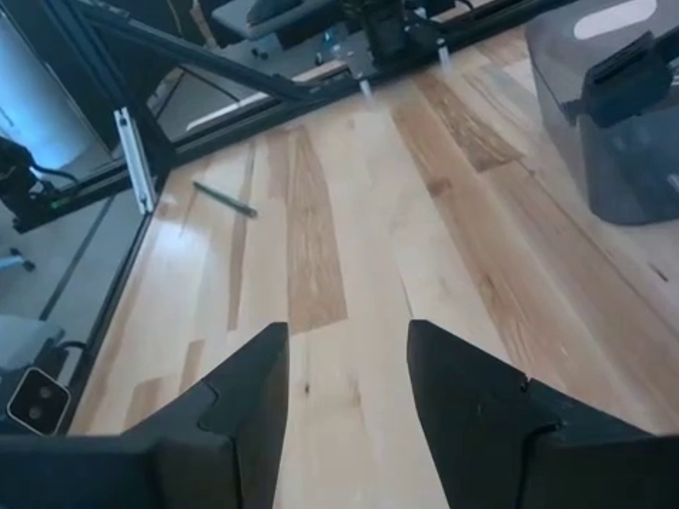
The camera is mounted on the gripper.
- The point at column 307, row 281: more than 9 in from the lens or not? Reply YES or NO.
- YES
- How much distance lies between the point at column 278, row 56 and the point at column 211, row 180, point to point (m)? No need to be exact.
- 0.47 m
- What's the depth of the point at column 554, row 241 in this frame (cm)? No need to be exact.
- 32 cm
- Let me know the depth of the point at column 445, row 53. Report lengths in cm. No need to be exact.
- 60 cm
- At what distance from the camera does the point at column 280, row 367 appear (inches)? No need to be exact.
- 3 in
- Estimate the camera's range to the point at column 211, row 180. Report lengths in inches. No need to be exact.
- 23 in
